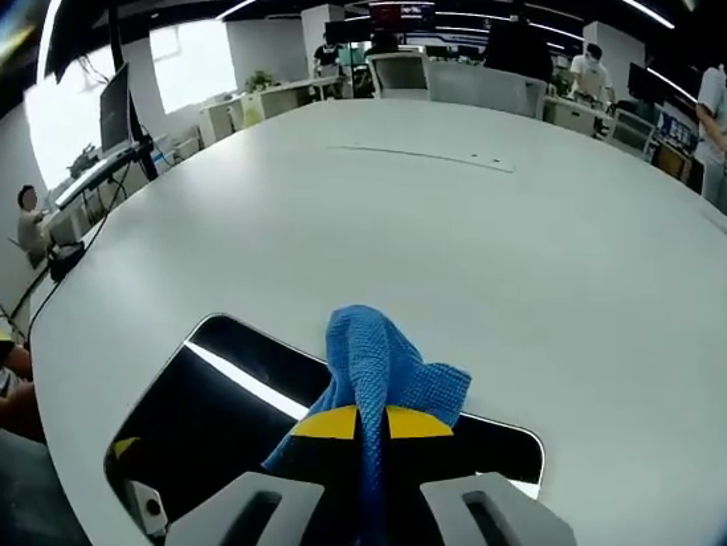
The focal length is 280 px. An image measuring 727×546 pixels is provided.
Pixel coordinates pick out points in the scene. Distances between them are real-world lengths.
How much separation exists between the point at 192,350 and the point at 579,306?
276 millimetres

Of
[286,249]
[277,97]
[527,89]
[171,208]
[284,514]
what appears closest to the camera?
[284,514]

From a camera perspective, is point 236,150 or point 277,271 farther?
point 236,150

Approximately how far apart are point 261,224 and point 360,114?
1.820ft

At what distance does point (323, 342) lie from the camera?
0.161m

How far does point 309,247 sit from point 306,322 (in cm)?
8.1

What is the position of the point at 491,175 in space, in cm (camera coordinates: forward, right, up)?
(32.5, 17.0, 12.9)

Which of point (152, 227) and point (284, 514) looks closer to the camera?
point (284, 514)

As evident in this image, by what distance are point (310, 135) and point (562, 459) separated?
2.043ft

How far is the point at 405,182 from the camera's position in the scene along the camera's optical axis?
31.4 centimetres

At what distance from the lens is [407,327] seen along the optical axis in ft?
0.541

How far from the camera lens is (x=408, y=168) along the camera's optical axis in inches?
13.59

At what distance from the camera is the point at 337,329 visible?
13.8 centimetres

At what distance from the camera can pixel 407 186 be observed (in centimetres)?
30.6

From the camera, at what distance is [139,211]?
14.91 inches

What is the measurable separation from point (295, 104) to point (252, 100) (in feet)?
2.194

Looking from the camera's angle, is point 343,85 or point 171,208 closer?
point 171,208

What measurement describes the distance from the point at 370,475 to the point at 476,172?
1.166 ft

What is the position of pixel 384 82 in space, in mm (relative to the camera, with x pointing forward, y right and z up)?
(1657, 160, 1360)

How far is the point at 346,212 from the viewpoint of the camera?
0.271m

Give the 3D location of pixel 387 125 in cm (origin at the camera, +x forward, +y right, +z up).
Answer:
(54.1, 5.3, 31.8)

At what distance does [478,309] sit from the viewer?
0.556ft

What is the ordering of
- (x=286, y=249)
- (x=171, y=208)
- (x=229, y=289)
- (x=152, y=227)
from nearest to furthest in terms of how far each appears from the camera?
(x=229, y=289)
(x=286, y=249)
(x=152, y=227)
(x=171, y=208)
